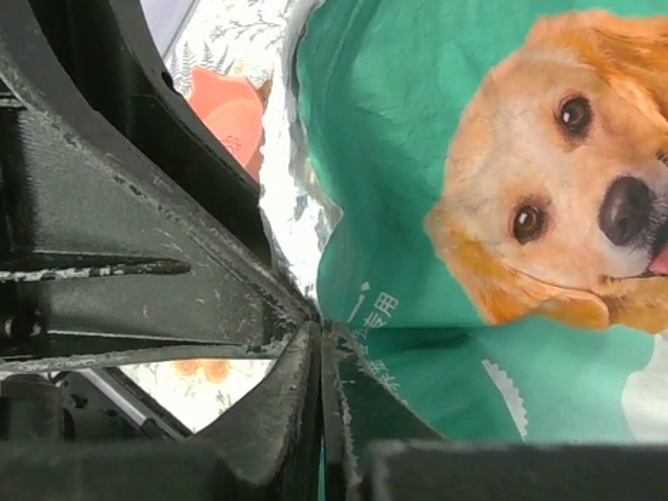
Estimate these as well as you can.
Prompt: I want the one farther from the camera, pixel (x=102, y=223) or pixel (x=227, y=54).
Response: pixel (x=227, y=54)

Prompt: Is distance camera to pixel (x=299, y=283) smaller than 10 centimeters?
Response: No

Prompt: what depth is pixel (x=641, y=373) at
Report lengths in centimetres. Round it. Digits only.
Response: 19

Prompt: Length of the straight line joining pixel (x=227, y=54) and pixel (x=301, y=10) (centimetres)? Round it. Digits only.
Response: 60

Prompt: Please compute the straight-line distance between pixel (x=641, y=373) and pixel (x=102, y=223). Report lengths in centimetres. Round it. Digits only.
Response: 16

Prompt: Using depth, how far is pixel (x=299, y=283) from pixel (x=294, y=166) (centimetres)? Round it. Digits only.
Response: 3

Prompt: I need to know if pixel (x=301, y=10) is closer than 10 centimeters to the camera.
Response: No

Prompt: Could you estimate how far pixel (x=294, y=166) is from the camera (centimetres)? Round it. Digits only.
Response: 15

